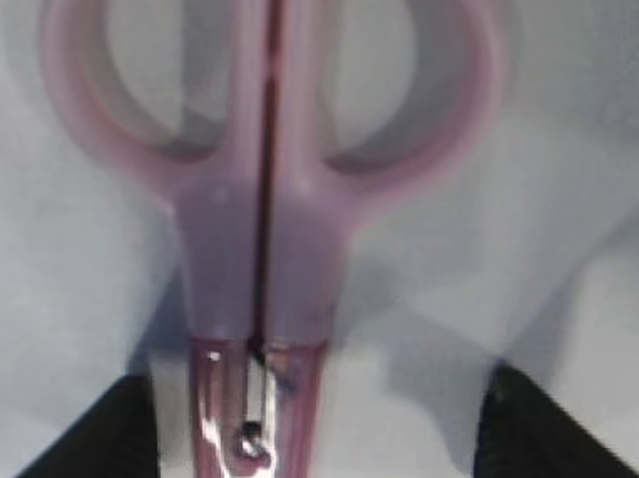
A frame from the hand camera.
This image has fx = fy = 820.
What's the camera's distance to point (112, 10)? Tell me briefly.
9.4cm, roughly.
Along the viewing direction, how far away is point (544, 112)? Tell me briefly.
Approximately 9.9cm.
What is the direct line distance between point (484, 96) and point (112, 10)? Tell me briefly.
My estimate is 4.4cm.
How far away does point (516, 403) sit from the point where this was shot? Tell me briefly.
10.4cm or so.
